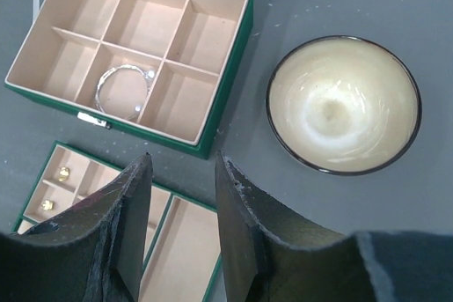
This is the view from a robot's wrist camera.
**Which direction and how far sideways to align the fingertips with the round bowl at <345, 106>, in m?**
It comes to 0.162 m right.

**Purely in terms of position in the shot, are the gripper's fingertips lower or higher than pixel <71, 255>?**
In the shot, the gripper's fingertips appear higher than pixel <71, 255>.

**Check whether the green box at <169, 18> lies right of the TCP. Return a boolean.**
False

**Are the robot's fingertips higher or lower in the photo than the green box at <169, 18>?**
In the photo, the robot's fingertips appear lower than the green box at <169, 18>.

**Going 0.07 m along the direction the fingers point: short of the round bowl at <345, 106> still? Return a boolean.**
True

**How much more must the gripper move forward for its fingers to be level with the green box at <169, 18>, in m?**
Around 0.282 m forward.

